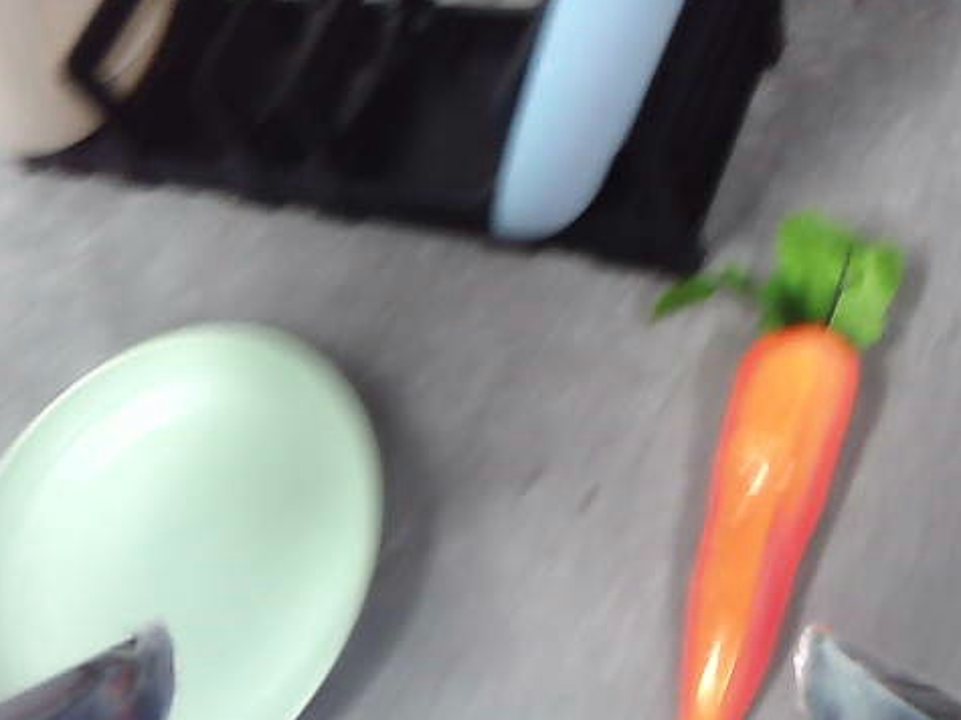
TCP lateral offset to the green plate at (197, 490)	128 mm to the left
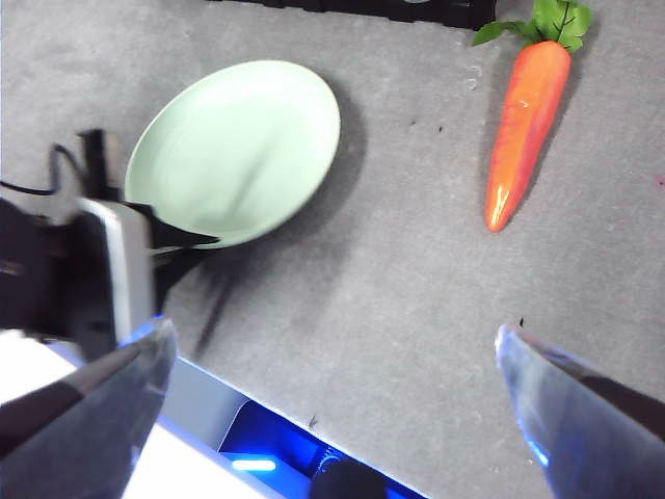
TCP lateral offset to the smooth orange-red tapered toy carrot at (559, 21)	160 mm to the right
